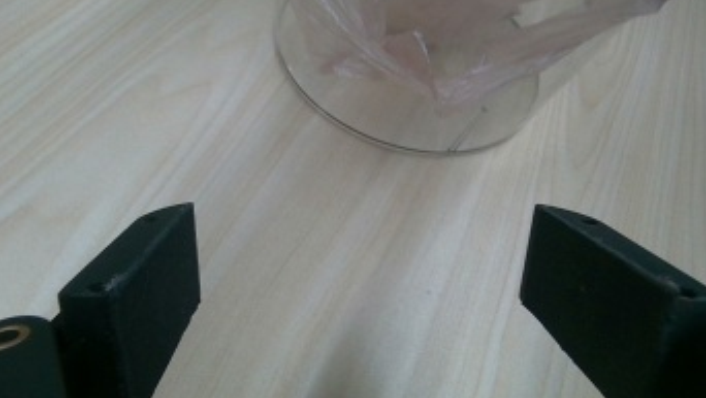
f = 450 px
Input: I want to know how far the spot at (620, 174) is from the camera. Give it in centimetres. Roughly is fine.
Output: 22
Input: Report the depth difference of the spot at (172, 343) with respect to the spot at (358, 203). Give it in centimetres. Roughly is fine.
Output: -10
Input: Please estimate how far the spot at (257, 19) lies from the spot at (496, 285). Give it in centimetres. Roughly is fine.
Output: 17
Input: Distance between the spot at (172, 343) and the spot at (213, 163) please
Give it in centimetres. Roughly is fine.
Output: 11
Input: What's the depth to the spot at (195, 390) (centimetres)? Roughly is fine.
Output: 14
